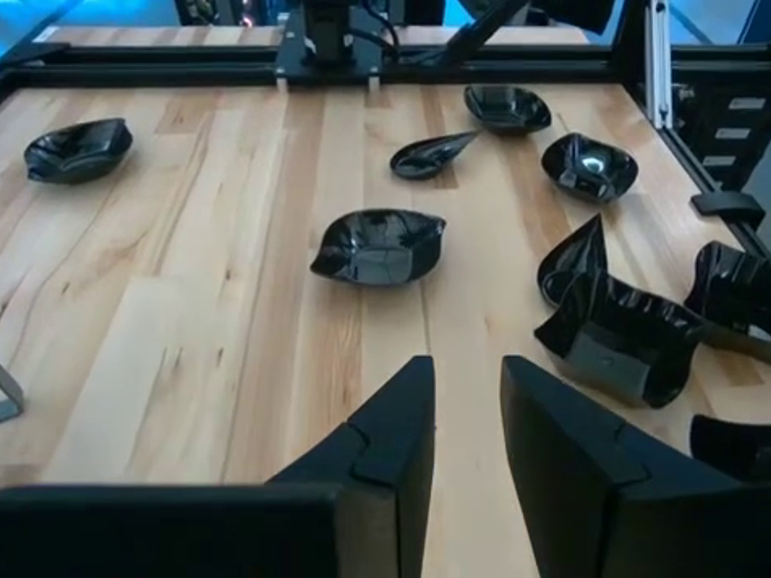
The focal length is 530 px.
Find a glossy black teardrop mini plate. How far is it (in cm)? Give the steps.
Position in the image: (381, 243)
Endpoints: (323, 241), (439, 253)
Apparent size = sqrt((439 - 323)^2 + (253 - 241)^2) = 117 px
Physical size: about 8.7 cm
Distance = focal length * physical size / apparent size = 530 * 8.7 / 117 = 39.4 cm
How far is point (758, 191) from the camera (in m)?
2.09
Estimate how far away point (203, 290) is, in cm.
38.8
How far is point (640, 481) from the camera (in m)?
0.06
